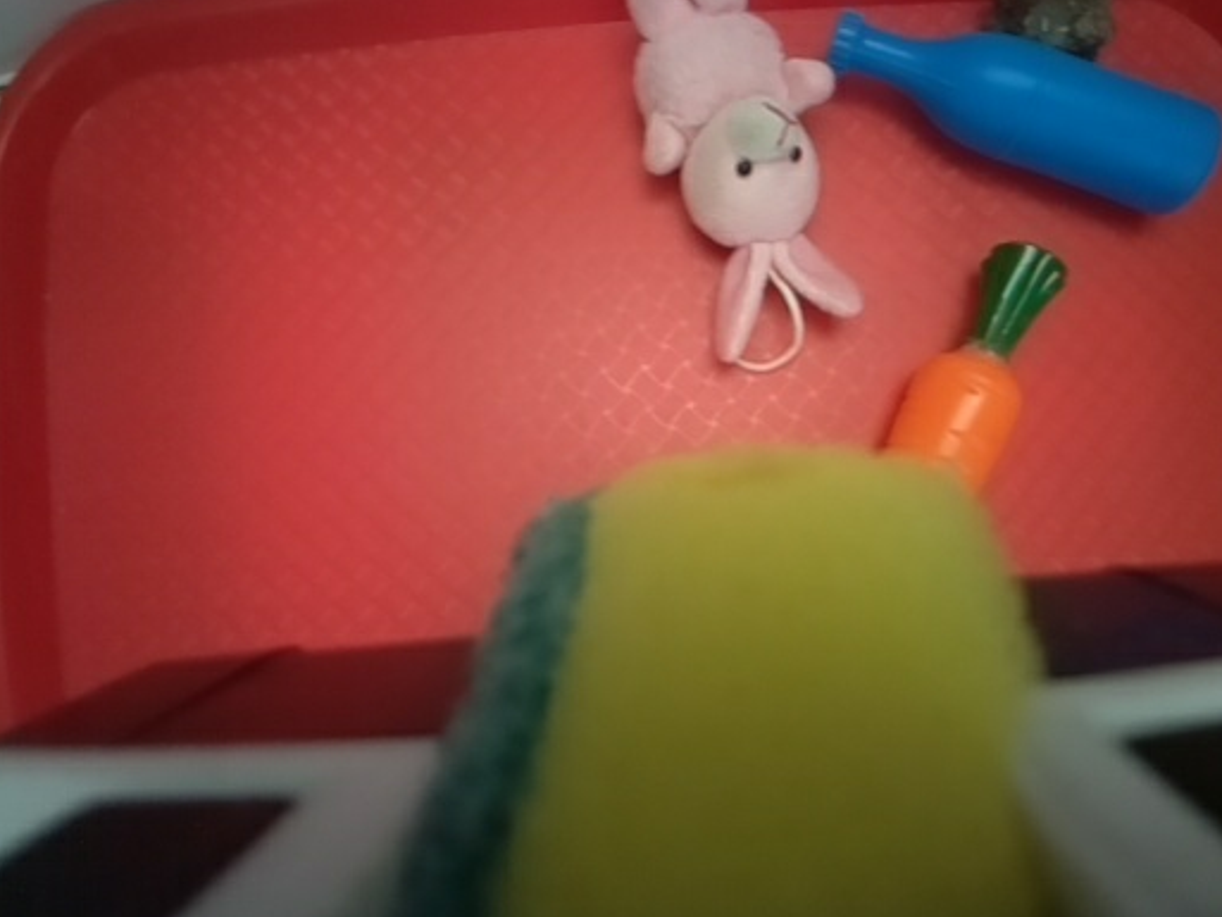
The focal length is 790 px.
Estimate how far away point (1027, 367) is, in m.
0.219
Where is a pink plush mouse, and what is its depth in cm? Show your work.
Pixel: (720, 94)
Opposite edges: (647, 168), (810, 147)
Size in pixels = sqrt((810 - 647)^2 + (168 - 147)^2) = 164 px
Real size: about 4.2 cm
Depth = focal length * real size / size in pixels = 790 * 4.2 / 164 = 20.2 cm
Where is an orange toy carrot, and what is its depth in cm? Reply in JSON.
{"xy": [958, 410], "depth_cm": 18.9}
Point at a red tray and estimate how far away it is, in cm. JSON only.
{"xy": [351, 287], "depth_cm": 21.2}
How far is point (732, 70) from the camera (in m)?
0.191
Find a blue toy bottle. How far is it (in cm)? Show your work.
Pixel: (1070, 120)
Opposite edges: (837, 35), (1210, 172)
Size in pixels = sqrt((1210 - 837)^2 + (172 - 35)^2) = 397 px
Real size: about 10.2 cm
Depth = focal length * real size / size in pixels = 790 * 10.2 / 397 = 20.3 cm
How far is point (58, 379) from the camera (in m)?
0.207
